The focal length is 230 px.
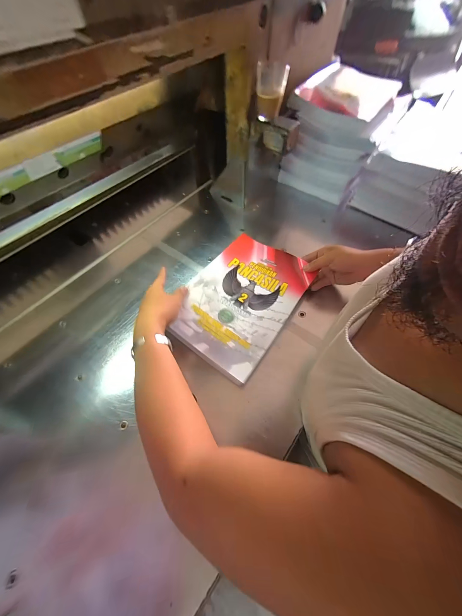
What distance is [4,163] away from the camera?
33.3 centimetres

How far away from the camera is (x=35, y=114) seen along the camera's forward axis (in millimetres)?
278

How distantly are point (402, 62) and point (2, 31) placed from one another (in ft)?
6.12

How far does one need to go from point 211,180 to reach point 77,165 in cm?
44.0

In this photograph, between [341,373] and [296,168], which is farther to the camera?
[296,168]

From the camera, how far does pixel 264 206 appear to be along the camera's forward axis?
2.339ft

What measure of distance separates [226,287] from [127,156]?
0.37m

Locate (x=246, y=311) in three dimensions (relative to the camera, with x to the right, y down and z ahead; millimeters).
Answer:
(32, 8, 490)

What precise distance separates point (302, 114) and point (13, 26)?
24.06 inches

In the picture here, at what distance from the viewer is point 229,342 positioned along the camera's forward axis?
1.490 feet

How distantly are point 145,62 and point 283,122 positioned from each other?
13.83 inches

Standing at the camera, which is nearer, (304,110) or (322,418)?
(322,418)

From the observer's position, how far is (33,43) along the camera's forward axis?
212 mm

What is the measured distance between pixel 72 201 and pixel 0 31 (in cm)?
31.3

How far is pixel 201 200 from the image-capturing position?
2.402 ft

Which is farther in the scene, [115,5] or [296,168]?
[296,168]

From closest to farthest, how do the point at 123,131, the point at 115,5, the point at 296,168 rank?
1. the point at 115,5
2. the point at 123,131
3. the point at 296,168

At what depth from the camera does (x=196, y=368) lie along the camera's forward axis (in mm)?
554

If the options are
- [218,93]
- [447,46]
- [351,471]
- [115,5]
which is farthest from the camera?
[447,46]

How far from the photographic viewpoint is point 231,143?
630 mm

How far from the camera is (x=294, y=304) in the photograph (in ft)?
1.57

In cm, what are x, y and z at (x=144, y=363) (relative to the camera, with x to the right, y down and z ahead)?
(-12.8, 8.2, 34.2)

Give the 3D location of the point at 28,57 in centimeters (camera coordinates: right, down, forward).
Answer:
(-19.1, -23.7, 22.0)
